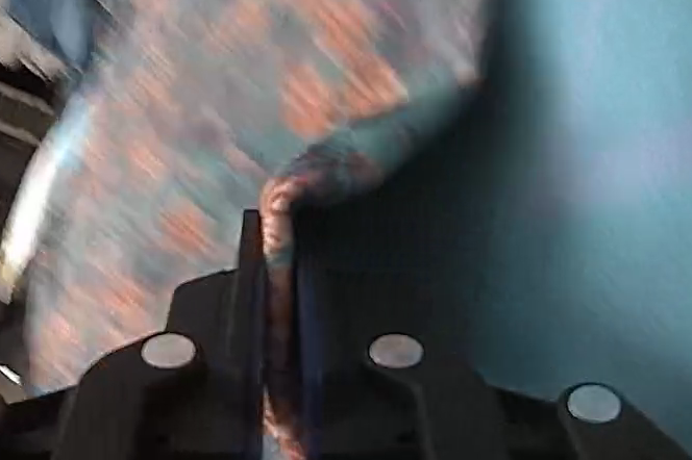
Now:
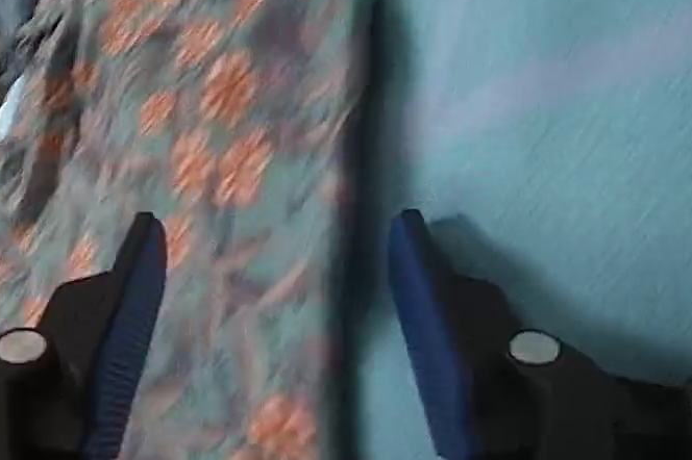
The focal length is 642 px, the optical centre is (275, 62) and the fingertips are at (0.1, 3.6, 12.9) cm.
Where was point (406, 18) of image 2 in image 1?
[536, 63]
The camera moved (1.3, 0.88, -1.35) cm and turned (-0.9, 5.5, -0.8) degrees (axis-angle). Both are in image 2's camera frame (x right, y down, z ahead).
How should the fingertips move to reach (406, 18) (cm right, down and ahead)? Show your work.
Same point in image 1: (536, 63)
Lens distortion: too large to triangulate
Depth ≈ 15.2 cm
Right of the camera = (x - centre x) × depth / focal length = (406 - 275) × 15.2 / 642 = 3.1 cm
Down from the camera = (y - centre y) × depth / focal length = (18 - 62) × 15.2 / 642 = -1.0 cm
From the fingertips = (right, down, depth) - fingertips = (3.1, -1.0, 15.2) - (0.1, 3.6, 12.9) = (3.0, -4.6, 2.3) cm
Between the fingers? no
